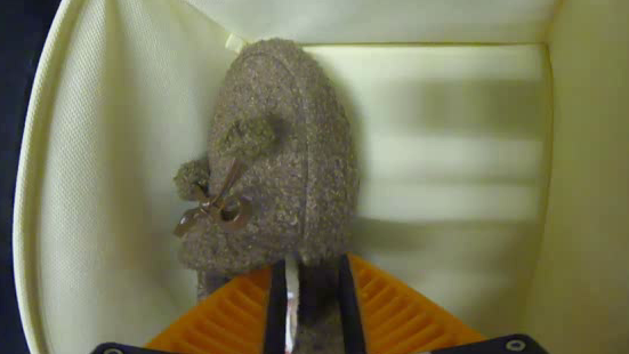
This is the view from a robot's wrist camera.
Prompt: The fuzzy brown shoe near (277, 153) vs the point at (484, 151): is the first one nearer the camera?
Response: yep

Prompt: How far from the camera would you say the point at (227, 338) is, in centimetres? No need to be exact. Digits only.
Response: 10

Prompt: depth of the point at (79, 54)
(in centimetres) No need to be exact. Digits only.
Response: 12

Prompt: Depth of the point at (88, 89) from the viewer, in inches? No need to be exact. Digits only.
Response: 5

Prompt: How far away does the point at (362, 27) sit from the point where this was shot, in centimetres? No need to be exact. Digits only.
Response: 20

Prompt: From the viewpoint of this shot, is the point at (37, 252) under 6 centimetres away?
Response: nope

